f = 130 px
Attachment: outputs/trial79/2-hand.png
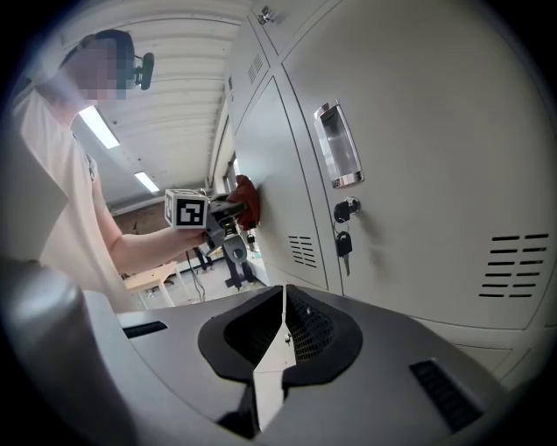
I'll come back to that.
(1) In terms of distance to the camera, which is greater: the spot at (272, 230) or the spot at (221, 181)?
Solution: The spot at (221, 181) sits farther back.
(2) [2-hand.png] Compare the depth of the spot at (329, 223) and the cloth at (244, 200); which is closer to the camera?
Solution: It's the spot at (329, 223).
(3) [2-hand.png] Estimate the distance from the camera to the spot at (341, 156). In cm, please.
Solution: It's 13.5 centimetres away.
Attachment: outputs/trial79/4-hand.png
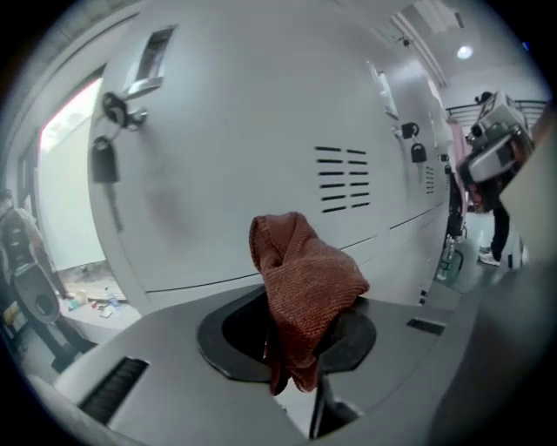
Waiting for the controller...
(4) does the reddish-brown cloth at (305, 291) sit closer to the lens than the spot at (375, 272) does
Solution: Yes
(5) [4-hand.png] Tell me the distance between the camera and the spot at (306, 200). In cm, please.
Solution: Close to 10.9 centimetres.
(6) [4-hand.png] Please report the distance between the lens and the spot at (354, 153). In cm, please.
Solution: Depth: 11.4 centimetres.
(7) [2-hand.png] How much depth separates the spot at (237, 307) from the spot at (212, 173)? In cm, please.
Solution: Looks like 307.4 centimetres.
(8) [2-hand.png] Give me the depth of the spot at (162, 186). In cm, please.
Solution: 279.4 centimetres or so.
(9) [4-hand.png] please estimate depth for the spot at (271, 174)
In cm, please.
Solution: 9.6 centimetres, roughly.
